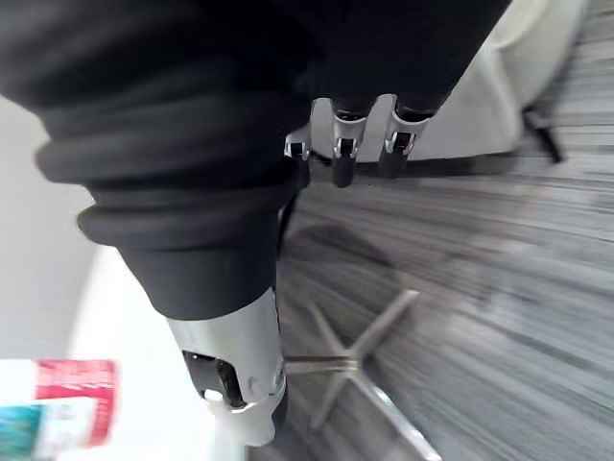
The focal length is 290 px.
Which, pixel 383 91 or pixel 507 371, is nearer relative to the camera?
pixel 383 91

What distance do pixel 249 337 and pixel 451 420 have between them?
0.631 meters

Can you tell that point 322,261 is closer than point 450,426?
No

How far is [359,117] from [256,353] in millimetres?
114

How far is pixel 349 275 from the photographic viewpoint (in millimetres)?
813

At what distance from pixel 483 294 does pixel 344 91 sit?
2.011ft

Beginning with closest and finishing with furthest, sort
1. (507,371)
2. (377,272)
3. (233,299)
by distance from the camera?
(233,299), (507,371), (377,272)

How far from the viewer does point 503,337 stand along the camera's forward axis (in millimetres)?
517

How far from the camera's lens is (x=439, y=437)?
0.541 meters

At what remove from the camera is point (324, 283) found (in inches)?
34.37

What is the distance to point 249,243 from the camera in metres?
0.062

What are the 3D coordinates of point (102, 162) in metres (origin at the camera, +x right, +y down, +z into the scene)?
(-0.032, -0.013, 0.047)

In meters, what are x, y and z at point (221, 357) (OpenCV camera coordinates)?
(-0.020, 0.030, 0.074)

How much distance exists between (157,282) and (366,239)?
0.775m

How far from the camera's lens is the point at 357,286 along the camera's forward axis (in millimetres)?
783

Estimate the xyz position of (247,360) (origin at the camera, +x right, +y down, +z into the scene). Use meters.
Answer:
(-0.014, 0.032, 0.077)

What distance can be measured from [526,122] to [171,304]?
0.730 m

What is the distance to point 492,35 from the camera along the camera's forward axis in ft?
1.000

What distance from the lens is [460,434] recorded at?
0.522 meters

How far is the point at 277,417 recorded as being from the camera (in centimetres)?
9.6

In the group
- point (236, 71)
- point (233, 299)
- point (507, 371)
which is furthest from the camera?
point (507, 371)

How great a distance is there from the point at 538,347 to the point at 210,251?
2.027 feet
